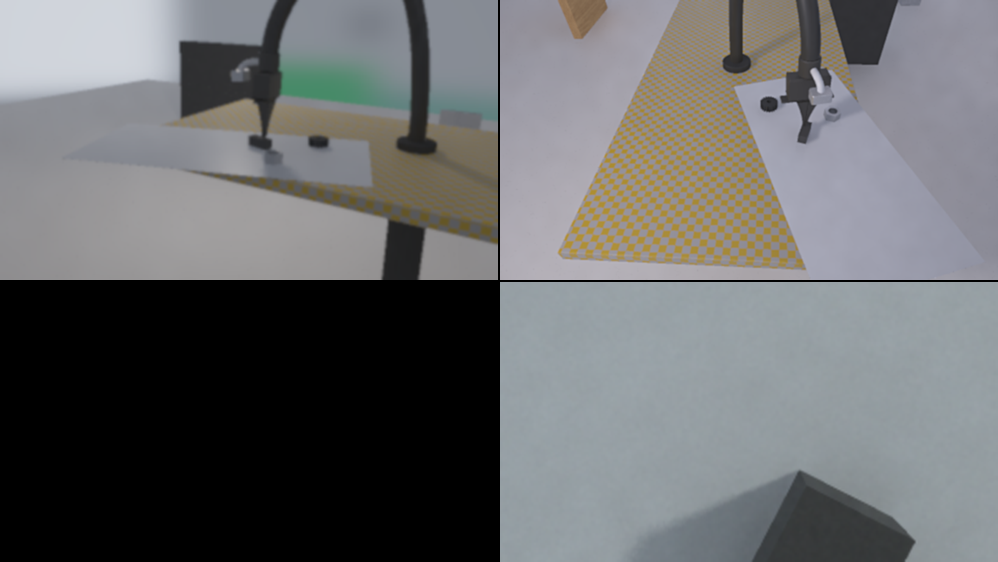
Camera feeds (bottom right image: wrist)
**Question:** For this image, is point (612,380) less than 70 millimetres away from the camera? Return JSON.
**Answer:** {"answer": false}

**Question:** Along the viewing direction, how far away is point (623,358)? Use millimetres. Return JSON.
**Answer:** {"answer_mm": 147}

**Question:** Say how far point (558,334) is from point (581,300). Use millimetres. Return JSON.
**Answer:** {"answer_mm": 9}

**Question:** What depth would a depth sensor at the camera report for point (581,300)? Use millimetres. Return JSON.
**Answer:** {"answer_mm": 147}

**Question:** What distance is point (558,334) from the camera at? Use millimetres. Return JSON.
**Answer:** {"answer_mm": 147}

